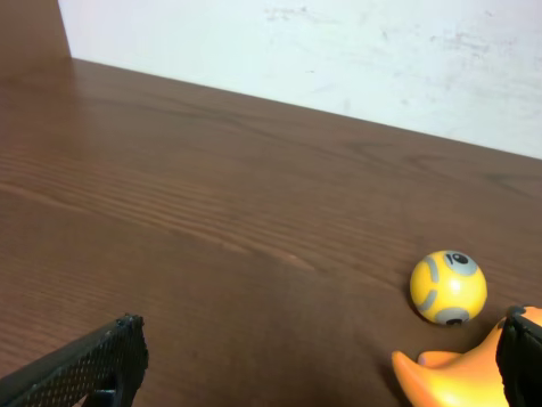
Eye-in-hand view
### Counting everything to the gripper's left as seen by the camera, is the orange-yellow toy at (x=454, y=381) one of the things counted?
no

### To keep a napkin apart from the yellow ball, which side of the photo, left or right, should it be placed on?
left

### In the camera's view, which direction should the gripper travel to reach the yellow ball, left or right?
right

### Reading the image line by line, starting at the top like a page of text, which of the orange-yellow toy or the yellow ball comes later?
the orange-yellow toy

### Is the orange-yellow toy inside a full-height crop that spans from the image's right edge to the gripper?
yes

